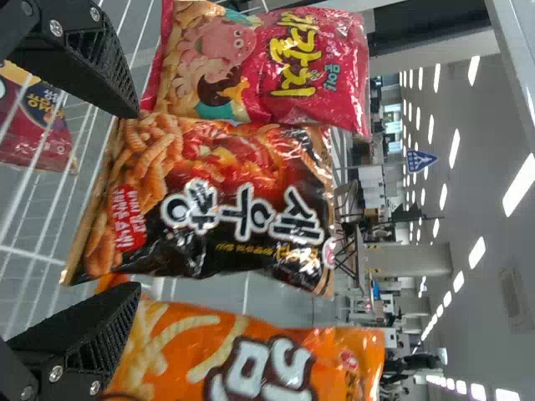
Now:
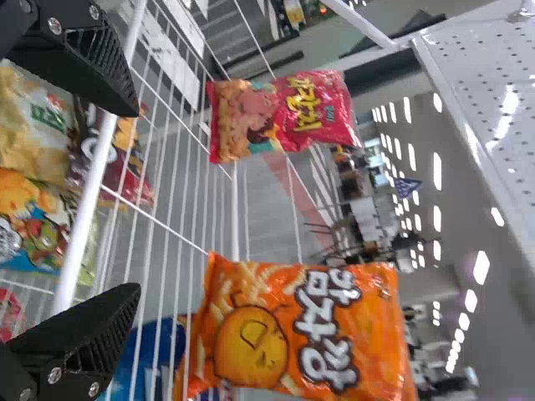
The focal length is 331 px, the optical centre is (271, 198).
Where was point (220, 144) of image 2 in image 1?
[157, 96]
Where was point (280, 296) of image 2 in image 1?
[179, 388]
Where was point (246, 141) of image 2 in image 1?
[195, 98]
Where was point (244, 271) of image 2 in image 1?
[136, 323]
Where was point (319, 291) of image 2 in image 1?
[246, 386]
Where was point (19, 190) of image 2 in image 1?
out of view
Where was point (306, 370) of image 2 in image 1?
out of view
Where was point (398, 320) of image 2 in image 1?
out of view
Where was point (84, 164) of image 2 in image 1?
out of view
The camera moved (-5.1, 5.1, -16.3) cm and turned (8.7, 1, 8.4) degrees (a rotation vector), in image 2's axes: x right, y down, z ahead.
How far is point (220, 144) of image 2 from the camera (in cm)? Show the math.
Match in image 1: (157, 96)
Lens distortion: small
Without the rotation = (157, 96) rotated by (-8.7, -1, -8.4) degrees = (144, 166)
Disparity in x = 144 - 220 = -76 px
Pixels from centre = 144 - 271 = -127 px
Depth = (focal length * move right - pixels from centre * move ahead) / disparity = (331 * (-5.1) - (-127) * (-16.3)) / (-76) = (-1688.1 - 2070.1) / (-76) = -3758.2 / (-76) = 49.4 cm
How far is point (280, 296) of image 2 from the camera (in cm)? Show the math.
Match in image 1: (179, 388)
Lens distortion: small
Without the rotation = (179, 388) rotated by (-8.7, -1, -8.4) degrees = (198, 477)
Disparity in y = 477 - 296 = 181 px
Pixels from centre = 477 - 198 = 279 px
Depth = (focal length * move down - pixels from centre * move ahead) / disparity = (331 * 5.1 - 279 * (-16.3)) / 181 = (1688.1 - (-4547.7)) / 181 = 6235.8 / 181 = 34.5 cm
